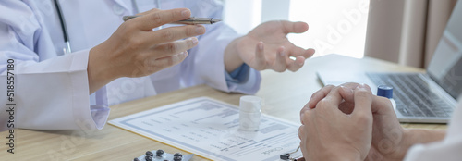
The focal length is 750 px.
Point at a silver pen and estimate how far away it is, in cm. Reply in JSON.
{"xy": [185, 21], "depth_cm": 110.0}
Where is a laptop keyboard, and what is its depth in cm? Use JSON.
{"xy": [413, 94], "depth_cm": 133.9}
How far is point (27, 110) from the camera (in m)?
1.146
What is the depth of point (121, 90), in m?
1.306
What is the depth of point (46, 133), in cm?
113.3
